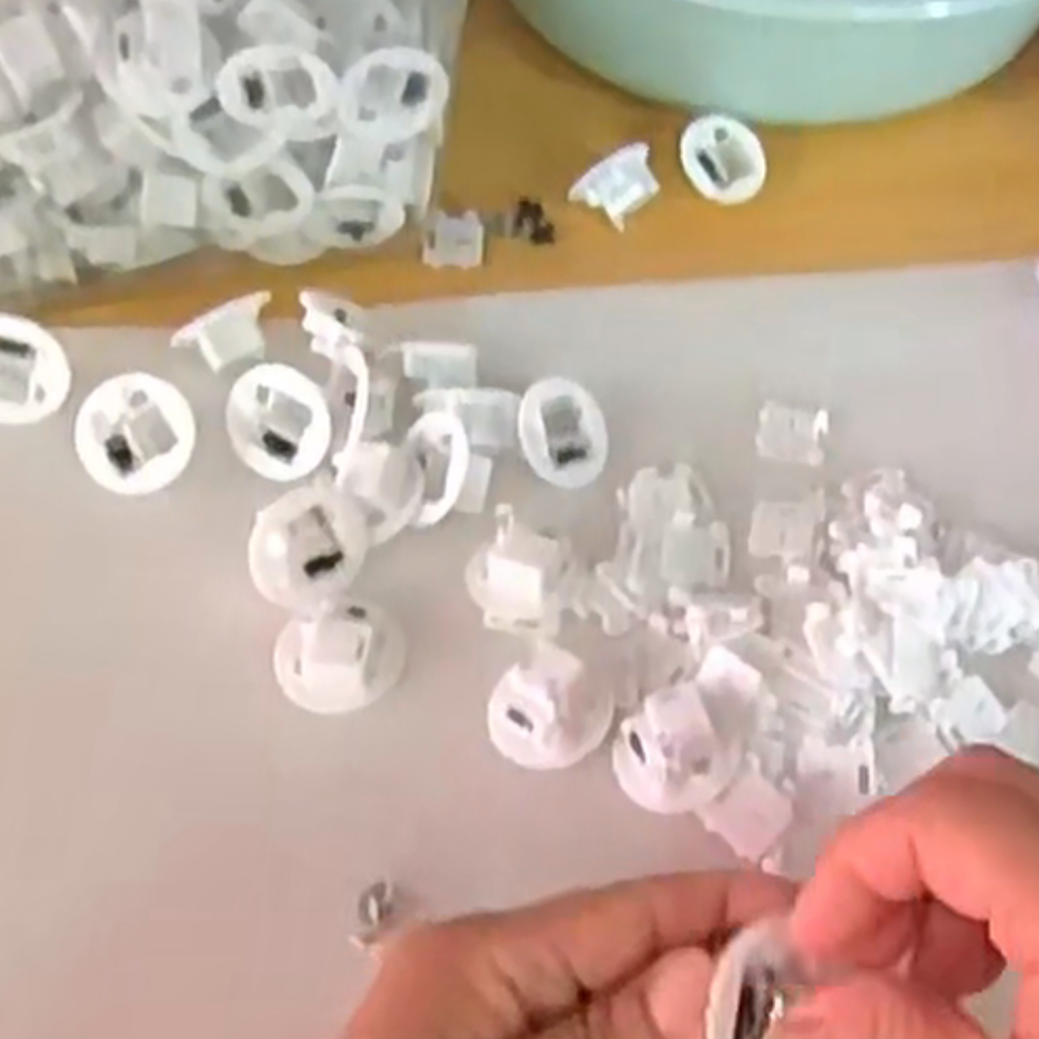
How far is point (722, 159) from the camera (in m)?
0.517
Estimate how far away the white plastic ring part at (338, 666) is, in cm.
37.9
